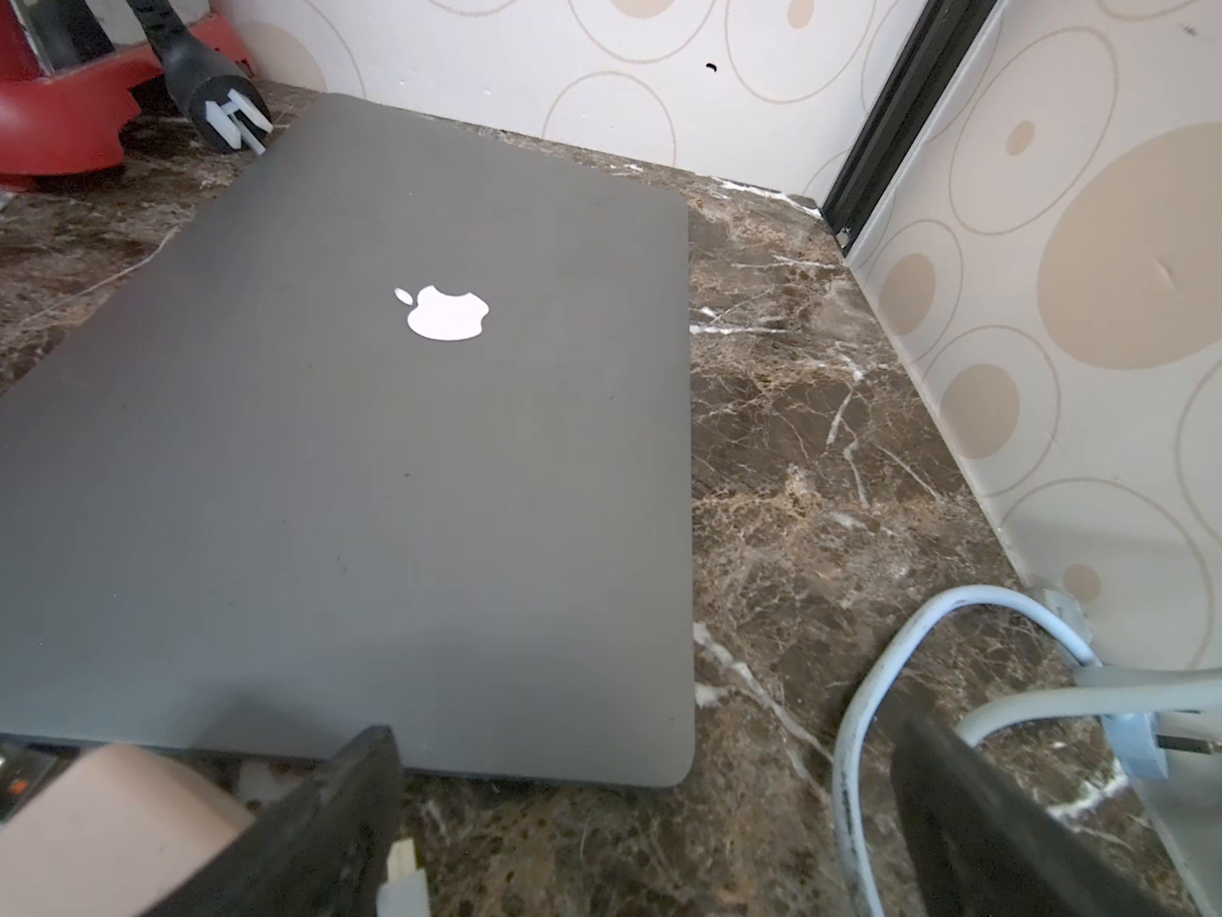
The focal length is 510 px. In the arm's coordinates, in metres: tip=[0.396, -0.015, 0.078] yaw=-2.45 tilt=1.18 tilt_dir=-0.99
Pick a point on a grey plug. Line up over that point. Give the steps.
Grey plug: at (1158, 746)
Where the gripper would land: (595, 805)
Offset right in the picture ≈ 0.252 m
Offset up in the picture ≈ 0.034 m
Picture right, in the arm's axes = (cos(yaw), sin(yaw)) = (cos(-2.45), sin(-2.45)) = (-0.770, -0.638)
Picture up, in the arm's axes = (-sin(yaw), cos(yaw)) = (0.638, -0.770)
Move = offset right · picture right + offset up · picture up = 0.252 · (-0.770, -0.638) + 0.034 · (0.638, -0.770) = (-0.172, -0.187) m
New position = tip + move = (0.396, -0.015) + (-0.172, -0.187) = (0.224, -0.202) m
Length of the move = √((-0.172)² + (-0.187)²) = 0.254 m
Lined up already (within 0.02 m)? 0.254 ≥ 0.02, so no
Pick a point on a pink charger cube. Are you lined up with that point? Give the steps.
Pink charger cube: at (103, 826)
Where the gripper would land: (595, 805)
Offset right in the picture ≈ -0.092 m
Offset up in the picture ≈ -0.012 m
Picture right, in the arm's axes = (cos(yaw), sin(yaw)) = (cos(-2.45), sin(-2.45)) = (-0.770, -0.638)
Picture up, in the arm's axes = (-sin(yaw), cos(yaw)) = (0.638, -0.770)
Move = offset right · picture right + offset up · picture up = -0.092 · (-0.770, -0.638) + (-0.012) · (0.638, -0.770) = (0.063, 0.068) m
New position = tip + move = (0.396, -0.015) + (0.063, 0.068) = (0.459, 0.053) m
Length of the move = √(0.063² + 0.068²) = 0.093 m
Lined up (within 0.02 m)? 0.093 ≥ 0.02, so no
